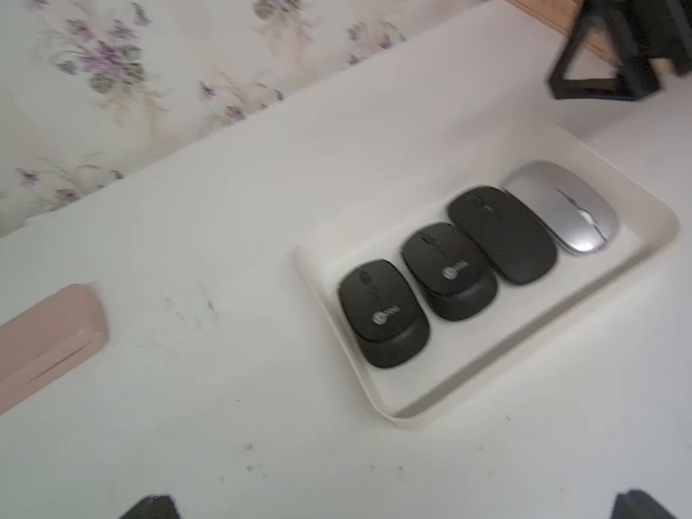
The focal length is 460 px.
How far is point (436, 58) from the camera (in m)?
0.59
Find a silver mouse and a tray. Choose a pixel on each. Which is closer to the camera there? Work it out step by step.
Silver mouse: pixel (568, 205), depth ≈ 41.5 cm
Tray: pixel (464, 355), depth ≈ 35.6 cm
Depths: 35.6 < 41.5
Closer: tray
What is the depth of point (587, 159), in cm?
42.2
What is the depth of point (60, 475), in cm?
36.2
